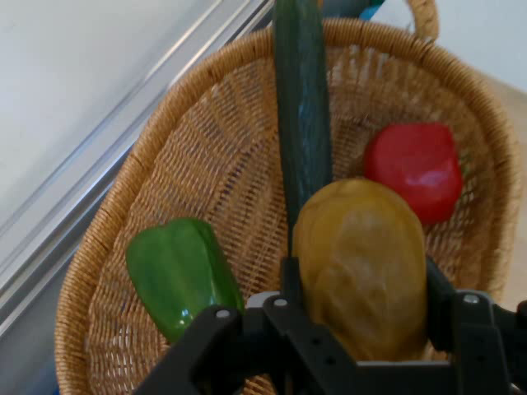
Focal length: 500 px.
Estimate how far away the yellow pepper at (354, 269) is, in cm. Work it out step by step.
Real size ≈ 4.0 cm
Opposite edges: (300, 270), (426, 269)
Size in pixels = √((426 − 300)² + (270 − 269)²) = 126 px
Distance = focal length × real size ÷ size in pixels = 500 × 4.0 ÷ 126 = 15.9 cm
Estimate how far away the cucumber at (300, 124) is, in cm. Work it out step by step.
Real size ≈ 3.7 cm
Opposite edges: (278, 126), (329, 123)
Size in pixels = √((329 − 278)² + (126 − 123)²) = 51 px
Distance = focal length × real size ÷ size in pixels = 500 × 3.7 ÷ 51 = 36.3 cm
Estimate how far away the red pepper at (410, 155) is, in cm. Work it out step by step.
Real size ≈ 6.8 cm
Opposite edges: (382, 131), (459, 196)
Size in pixels = √((459 − 382)² + (196 − 131)²) = 101 px
Distance = focal length × real size ÷ size in pixels = 500 × 6.8 ÷ 101 = 33.7 cm
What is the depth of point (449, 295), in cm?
14.5
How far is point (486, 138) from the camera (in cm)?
34.1
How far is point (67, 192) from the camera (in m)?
0.467
